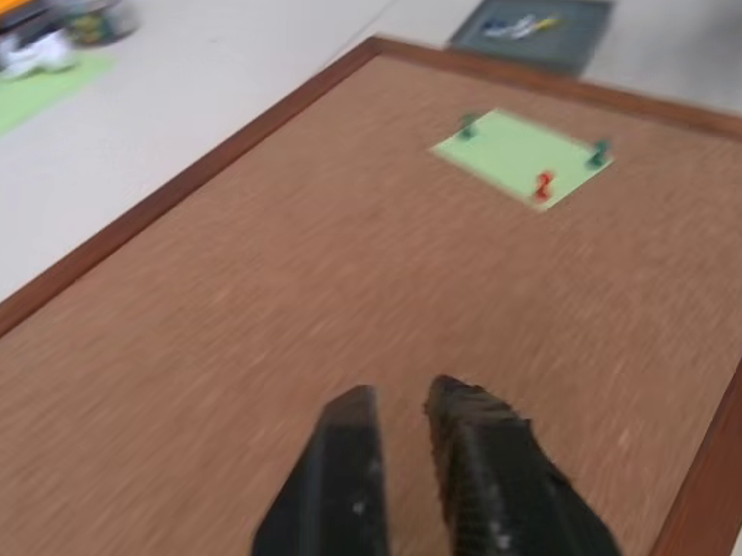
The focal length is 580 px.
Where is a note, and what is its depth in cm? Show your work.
Pixel: (521, 148)
Opposite edges: (446, 140), (589, 179)
Apparent size = √((589 − 446)² + (179 − 140)²) = 148 px
True size ≈ 8.0 cm
Distance = focal length × true size / apparent size = 580 × 8.0 / 148 = 31.4 cm
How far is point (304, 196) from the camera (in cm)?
29.9
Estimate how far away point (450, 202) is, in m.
0.283
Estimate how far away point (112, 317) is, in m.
0.261
